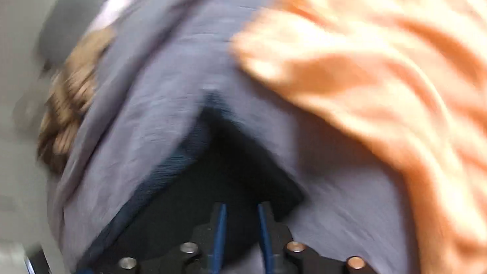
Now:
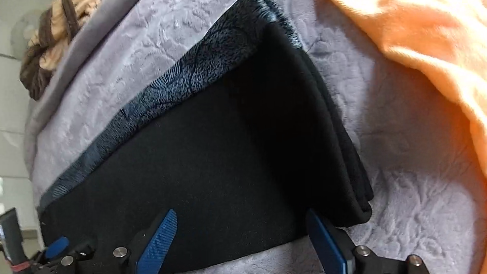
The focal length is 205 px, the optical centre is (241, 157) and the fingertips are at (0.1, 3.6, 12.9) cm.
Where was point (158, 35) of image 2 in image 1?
[154, 126]
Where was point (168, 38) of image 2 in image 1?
[161, 127]
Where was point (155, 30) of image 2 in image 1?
[150, 121]
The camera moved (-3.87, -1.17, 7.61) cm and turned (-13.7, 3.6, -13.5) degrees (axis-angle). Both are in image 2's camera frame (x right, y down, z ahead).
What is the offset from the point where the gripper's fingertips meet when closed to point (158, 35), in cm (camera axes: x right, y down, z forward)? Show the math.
Match in image 1: (154, 126)
Lens distortion: too large to triangulate
Estimated depth ≈ 19.0 cm
Right of the camera ≈ -9.6 cm
Down from the camera ≈ -13.9 cm
Offset = (right, down, depth) - fingertips = (-9.6, -13.9, 19.0) - (0.1, 3.6, 12.9) = (-9.7, -17.5, 6.1) cm
Would the fingertips close on that exact spot? no
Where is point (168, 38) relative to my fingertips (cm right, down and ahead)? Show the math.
Match in image 1: (161, 127)
Lens distortion: too large to triangulate
Estimated depth ≈ 18.4 cm
Right of the camera ≈ -7.9 cm
Down from the camera ≈ -12.9 cm
Offset = (right, down, depth) - fingertips = (-7.9, -12.9, 18.4) - (0.1, 3.6, 12.9) = (-8.0, -16.5, 5.5) cm
Would the fingertips close on that exact spot? no
